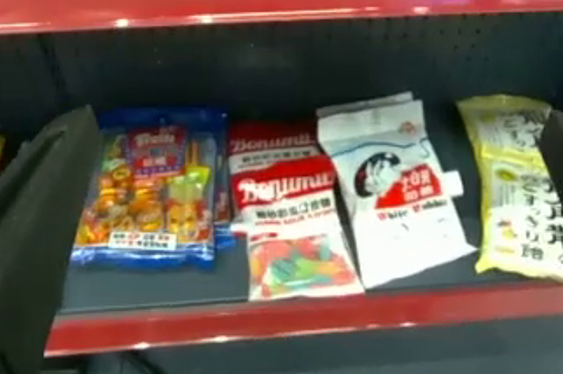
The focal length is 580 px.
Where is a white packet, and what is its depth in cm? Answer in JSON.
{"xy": [376, 144], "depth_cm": 71.8}
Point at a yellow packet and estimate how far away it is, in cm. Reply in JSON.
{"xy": [528, 247], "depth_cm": 65.1}
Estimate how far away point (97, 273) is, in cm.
64.9
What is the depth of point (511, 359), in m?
0.996
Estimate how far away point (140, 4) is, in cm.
32.9
